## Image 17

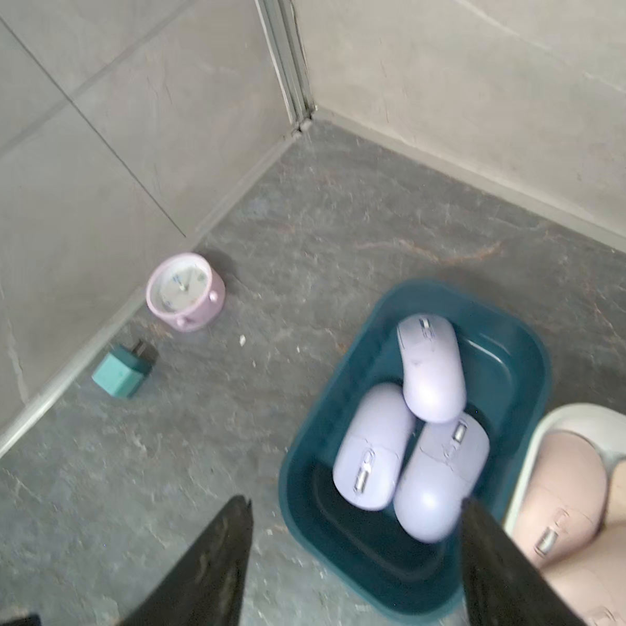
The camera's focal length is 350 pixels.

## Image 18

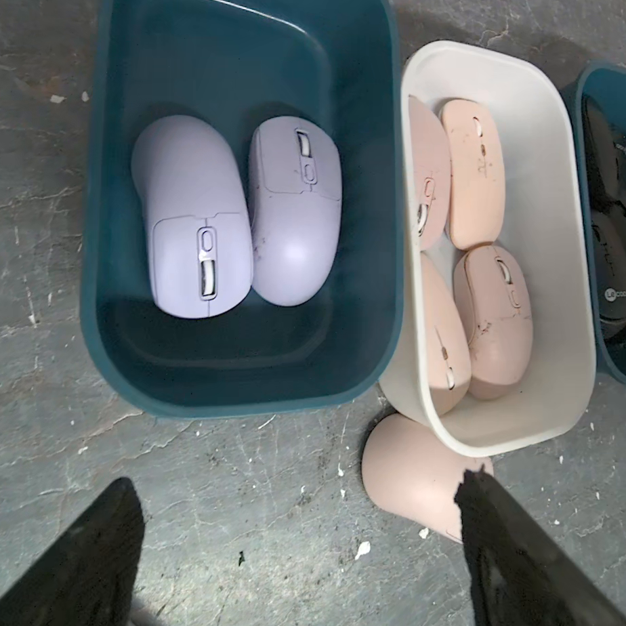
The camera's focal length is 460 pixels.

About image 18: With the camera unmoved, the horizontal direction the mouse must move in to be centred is right.
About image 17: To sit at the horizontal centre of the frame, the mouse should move left.
